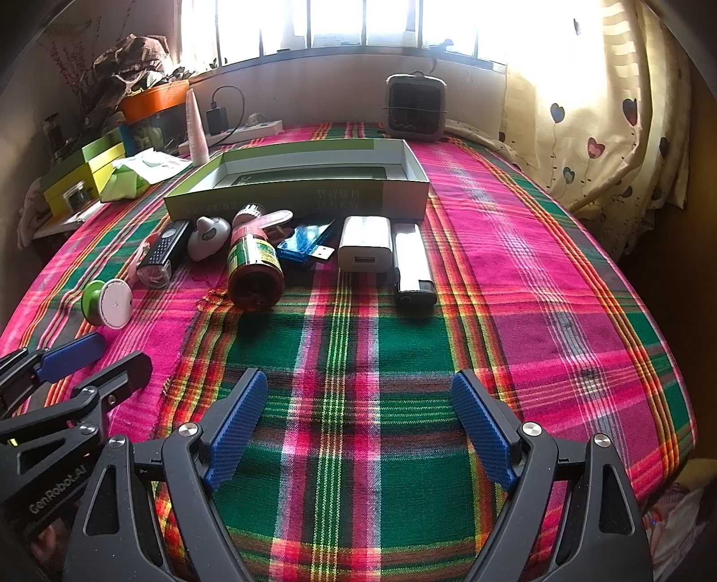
Question: How far is the white charger located at (365, 251) from where the picture was taken?
1. 16 cm
2. 32 cm
3. 8 cm
Answer: 1

Question: Which is further into the scene, the brown jar located at (254, 273) or the open green cardboard box located at (296, 197)?
1. the open green cardboard box
2. the brown jar
Answer: 1

Question: In this picture, how far from the camera is the small grey heater located at (415, 108)?
1. 40 cm
2. 19 cm
Answer: 1

Question: The white-black lighter-like stick located at (412, 264) and the spot at pixel (468, 130): which one is nearer to the camera?
1. the white-black lighter-like stick located at (412, 264)
2. the spot at pixel (468, 130)
Answer: 1

